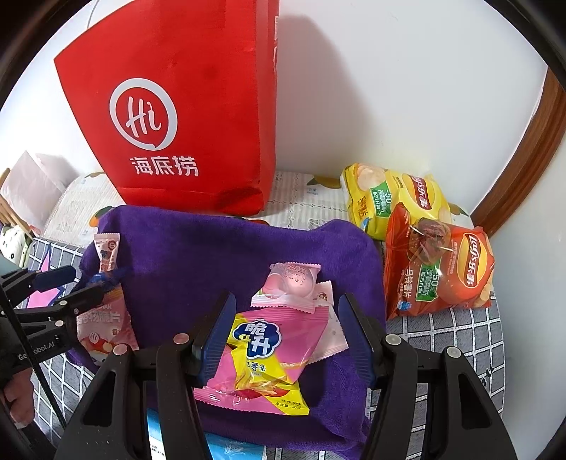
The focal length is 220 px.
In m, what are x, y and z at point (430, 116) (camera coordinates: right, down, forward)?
(0.208, -0.180, 0.228)

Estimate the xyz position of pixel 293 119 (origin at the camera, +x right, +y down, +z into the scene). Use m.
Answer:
(0.008, -0.166, 0.266)

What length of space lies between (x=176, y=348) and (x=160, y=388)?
0.068 ft

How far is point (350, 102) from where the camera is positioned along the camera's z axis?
0.24m

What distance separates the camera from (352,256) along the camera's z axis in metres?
0.21

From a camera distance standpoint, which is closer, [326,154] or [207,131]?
[207,131]

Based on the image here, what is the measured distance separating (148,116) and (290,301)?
20.7 centimetres

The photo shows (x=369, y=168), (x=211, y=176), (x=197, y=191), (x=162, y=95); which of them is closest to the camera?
(x=162, y=95)

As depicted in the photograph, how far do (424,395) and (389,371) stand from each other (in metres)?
0.20

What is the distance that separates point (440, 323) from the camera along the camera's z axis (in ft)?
0.67

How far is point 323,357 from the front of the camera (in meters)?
0.17

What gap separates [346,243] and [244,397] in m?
0.18

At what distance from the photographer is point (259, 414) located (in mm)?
149

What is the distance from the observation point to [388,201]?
0.23 metres

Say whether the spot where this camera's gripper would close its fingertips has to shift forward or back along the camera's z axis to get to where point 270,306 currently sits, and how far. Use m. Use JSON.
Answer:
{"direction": "forward", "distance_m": 0.044}

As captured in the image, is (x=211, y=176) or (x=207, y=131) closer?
(x=207, y=131)

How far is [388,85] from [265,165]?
19.5cm

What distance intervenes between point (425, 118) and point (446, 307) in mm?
258

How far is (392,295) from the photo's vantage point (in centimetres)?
19.4

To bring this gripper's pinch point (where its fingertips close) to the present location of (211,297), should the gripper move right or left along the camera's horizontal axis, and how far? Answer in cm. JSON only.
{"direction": "left", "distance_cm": 8.0}

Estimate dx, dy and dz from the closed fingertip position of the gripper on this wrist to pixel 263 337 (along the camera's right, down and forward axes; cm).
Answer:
(-1.9, 3.4, 1.8)

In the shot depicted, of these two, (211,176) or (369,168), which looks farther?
(369,168)

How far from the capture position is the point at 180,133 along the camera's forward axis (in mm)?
161

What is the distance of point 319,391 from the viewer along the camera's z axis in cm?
16.6

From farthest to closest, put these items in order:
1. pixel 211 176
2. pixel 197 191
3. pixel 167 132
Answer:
pixel 197 191 > pixel 211 176 > pixel 167 132

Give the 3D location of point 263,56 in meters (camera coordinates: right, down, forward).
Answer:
(-0.019, -0.144, 0.124)

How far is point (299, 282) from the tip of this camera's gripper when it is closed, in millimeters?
67
